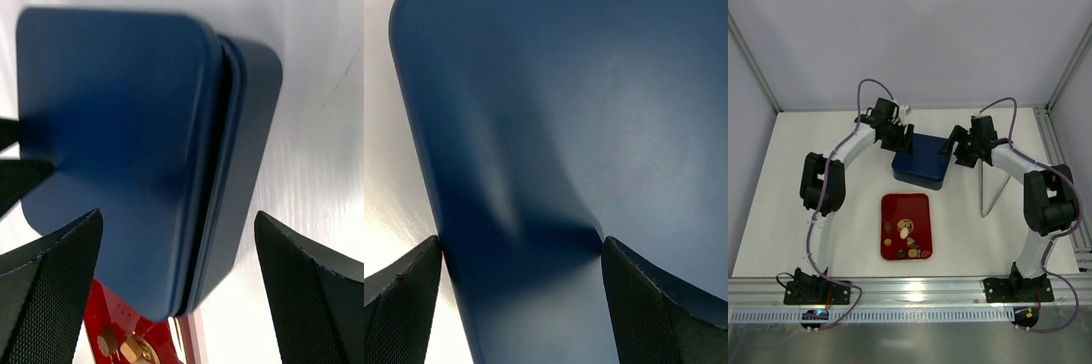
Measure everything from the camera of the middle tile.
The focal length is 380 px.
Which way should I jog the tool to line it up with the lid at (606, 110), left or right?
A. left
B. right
B. right
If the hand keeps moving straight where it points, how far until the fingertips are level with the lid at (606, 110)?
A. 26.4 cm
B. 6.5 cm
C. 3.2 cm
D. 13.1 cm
C. 3.2 cm
